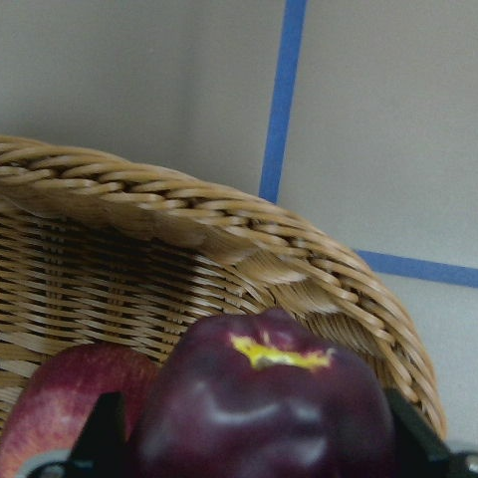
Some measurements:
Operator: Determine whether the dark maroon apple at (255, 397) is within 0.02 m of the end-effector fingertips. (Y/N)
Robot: N
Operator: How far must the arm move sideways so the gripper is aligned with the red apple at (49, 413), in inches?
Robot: 3.1 to the left
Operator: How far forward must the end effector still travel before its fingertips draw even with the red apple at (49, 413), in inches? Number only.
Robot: 1.0
